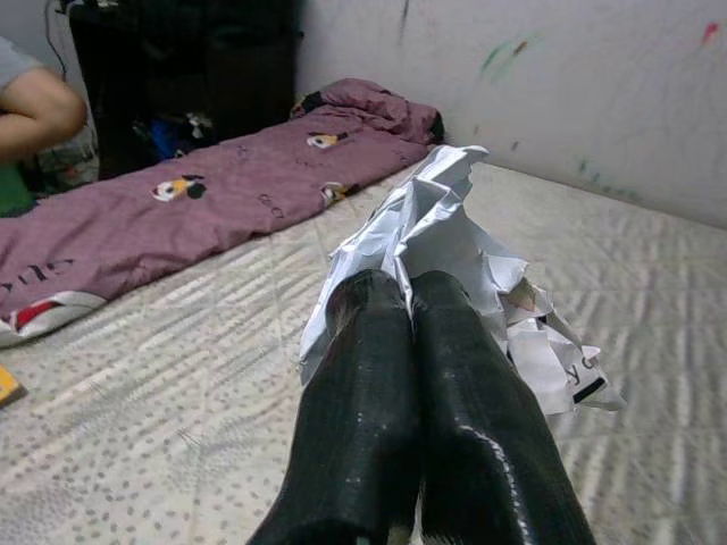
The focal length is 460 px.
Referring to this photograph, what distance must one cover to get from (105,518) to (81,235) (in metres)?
0.522

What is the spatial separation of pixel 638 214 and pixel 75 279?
3.711 feet

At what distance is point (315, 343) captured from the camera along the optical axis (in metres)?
0.110

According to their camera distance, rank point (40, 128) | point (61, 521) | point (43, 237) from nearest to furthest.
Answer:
1. point (61, 521)
2. point (43, 237)
3. point (40, 128)

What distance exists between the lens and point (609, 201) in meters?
1.107

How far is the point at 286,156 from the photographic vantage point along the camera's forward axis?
1141 millimetres

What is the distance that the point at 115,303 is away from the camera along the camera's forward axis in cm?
68.2

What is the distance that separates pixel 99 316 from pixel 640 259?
37.18 inches

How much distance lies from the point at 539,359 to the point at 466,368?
7.2 centimetres

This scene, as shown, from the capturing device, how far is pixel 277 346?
625 mm

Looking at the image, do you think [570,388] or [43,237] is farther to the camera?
[43,237]

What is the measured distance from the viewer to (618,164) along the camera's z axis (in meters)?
1.113

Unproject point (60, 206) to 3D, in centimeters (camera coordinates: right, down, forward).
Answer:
(-57.8, -12.1, 87.5)

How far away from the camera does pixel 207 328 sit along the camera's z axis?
0.648 m

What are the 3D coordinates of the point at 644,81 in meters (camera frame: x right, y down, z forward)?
(0.624, -0.419, 1.019)

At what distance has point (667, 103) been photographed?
3.323ft

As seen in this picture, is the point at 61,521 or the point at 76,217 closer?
the point at 61,521
